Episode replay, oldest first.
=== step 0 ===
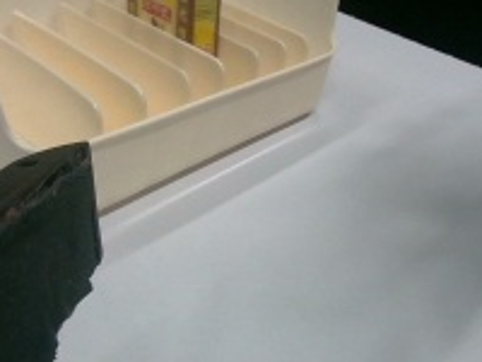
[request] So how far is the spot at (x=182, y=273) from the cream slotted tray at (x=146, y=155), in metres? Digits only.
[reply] 0.062
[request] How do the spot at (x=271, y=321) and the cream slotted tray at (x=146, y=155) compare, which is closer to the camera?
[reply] spot at (x=271, y=321)
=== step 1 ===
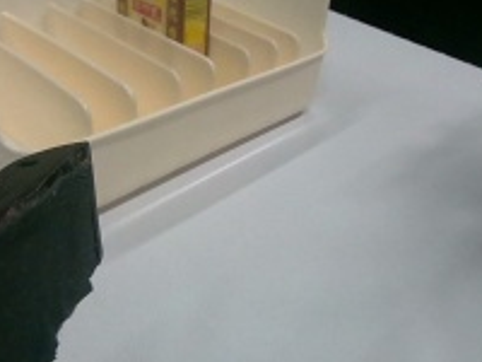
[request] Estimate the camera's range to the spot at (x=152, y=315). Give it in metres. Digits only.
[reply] 0.228
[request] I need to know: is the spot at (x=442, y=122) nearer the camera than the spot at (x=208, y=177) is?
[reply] no
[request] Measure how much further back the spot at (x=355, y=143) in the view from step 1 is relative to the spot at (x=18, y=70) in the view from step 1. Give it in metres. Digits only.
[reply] 0.078
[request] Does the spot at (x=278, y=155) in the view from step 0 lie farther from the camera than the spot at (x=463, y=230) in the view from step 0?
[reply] yes
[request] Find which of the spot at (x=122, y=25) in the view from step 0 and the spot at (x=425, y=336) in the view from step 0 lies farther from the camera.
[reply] spot at (x=122, y=25) in the view from step 0
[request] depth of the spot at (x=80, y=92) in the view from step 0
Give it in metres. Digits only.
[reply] 0.245
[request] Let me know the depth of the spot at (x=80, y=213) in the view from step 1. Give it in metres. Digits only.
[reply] 0.088
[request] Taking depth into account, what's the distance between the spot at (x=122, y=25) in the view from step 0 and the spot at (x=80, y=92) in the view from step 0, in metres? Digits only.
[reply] 0.100
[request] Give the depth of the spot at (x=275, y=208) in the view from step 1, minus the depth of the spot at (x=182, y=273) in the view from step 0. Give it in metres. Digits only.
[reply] 0.042
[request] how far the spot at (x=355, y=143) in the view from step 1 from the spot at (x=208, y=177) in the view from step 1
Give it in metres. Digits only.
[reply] 0.107
